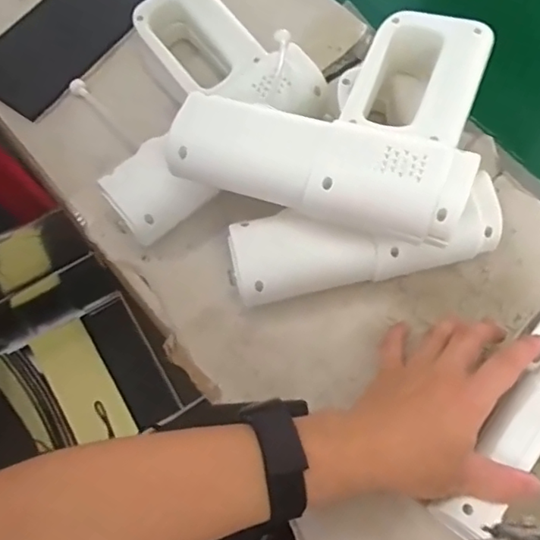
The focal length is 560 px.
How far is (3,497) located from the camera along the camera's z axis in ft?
0.978

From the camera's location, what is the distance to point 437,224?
36.6cm

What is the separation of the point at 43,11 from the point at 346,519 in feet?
1.840

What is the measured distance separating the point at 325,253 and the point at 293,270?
0.028 m

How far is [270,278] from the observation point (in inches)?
16.65

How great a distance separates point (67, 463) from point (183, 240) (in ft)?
0.708

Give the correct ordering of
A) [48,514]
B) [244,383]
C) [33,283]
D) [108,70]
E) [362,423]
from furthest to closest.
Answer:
[33,283]
[108,70]
[244,383]
[362,423]
[48,514]

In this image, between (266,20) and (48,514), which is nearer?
(48,514)

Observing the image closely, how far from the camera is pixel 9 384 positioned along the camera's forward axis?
110.4 cm

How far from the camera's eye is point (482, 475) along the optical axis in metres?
0.361

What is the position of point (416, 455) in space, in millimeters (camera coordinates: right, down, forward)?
(93, 117, 358)

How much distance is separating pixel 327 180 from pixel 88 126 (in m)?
0.282

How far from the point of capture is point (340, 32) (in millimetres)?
561

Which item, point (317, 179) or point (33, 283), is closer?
point (317, 179)

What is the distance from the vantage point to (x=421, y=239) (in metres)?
0.379

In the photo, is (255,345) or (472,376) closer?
(472,376)

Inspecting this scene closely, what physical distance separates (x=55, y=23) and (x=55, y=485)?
48.0 cm

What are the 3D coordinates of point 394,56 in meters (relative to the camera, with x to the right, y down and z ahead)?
(0.101, -0.172, 0.446)

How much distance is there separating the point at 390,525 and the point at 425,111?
0.298 m

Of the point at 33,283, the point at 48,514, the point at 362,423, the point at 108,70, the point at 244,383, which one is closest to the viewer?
the point at 48,514

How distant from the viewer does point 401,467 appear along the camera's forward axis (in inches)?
14.03

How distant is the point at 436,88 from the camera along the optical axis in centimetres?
40.8

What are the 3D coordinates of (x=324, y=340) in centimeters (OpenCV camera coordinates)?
(4.5, 5.7, 45.9)
